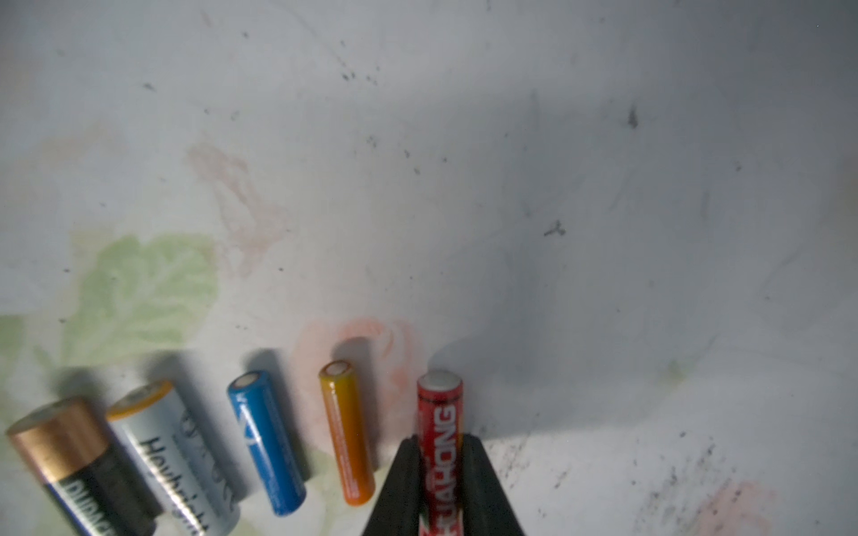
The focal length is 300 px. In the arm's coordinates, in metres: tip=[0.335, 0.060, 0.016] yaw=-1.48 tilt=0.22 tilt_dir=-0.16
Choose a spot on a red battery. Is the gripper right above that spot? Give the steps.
Red battery: at (436, 460)
Where the gripper would land: (432, 446)
Offset right in the image ≈ 0.000 m
Offset up in the image ≈ 0.004 m
Image right, in the arm's axes = (cos(yaw), sin(yaw)) = (cos(-1.48), sin(-1.48)) = (0.091, -0.996)
Image up, in the arm's axes = (-sin(yaw), cos(yaw)) = (0.996, 0.091)
Move = offset right * image right + offset up * image up = 0.000 * (0.091, -0.996) + 0.004 * (0.996, 0.091) = (0.004, 0.000) m
New position = tip + move = (0.335, 0.060) + (0.004, 0.000) = (0.339, 0.060) m
Distance to move = sqrt(0.004^2 + 0.000^2) = 0.004 m
Lined up (within 0.02 m)? 0.004 < 0.02, so yes
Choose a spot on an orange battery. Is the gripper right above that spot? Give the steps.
Orange battery: at (338, 378)
Where the gripper would land: (432, 446)
Offset right in the image ≈ -0.027 m
Offset up in the image ≈ 0.026 m
Image right, in the arm's axes = (cos(yaw), sin(yaw)) = (cos(-1.48), sin(-1.48)) = (0.091, -0.996)
Image up, in the arm's axes = (-sin(yaw), cos(yaw)) = (0.996, 0.091)
Move = offset right * image right + offset up * image up = -0.027 * (0.091, -0.996) + 0.026 * (0.996, 0.091) = (0.023, 0.029) m
New position = tip + move = (0.335, 0.060) + (0.023, 0.029) = (0.358, 0.089) m
Distance to move = sqrt(0.023^2 + 0.029^2) = 0.037 m
Lined up (within 0.02 m)? 0.037 >= 0.02, so no
